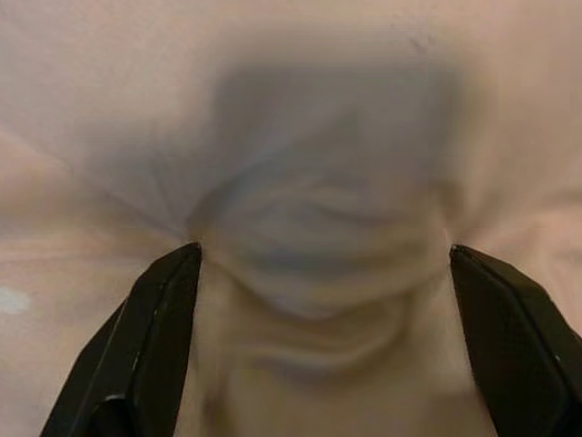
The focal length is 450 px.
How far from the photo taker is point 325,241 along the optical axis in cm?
10.4

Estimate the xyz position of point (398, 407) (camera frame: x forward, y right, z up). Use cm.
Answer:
(9.6, 2.3, -4.0)

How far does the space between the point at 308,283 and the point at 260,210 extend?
0.022 m

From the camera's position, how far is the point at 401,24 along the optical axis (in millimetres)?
82

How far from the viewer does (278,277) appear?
0.338 feet

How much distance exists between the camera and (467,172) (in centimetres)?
10.1

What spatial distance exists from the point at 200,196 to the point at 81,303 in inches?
1.51

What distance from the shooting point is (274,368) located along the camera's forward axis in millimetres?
101

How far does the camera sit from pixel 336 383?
9.8 centimetres

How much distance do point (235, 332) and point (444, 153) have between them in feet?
0.203

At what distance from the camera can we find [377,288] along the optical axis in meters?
0.107

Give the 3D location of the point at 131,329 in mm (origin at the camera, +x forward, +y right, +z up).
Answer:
(73, -26, -18)

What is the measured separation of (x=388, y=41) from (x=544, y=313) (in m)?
0.056

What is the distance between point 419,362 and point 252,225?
1.87 inches

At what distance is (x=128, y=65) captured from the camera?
3.26 inches

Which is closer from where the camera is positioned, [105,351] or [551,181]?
[105,351]

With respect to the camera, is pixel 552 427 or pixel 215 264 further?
pixel 215 264

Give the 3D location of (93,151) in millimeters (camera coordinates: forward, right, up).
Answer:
(95, -42, 14)

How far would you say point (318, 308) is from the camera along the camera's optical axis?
0.106 m

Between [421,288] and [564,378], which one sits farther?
[421,288]
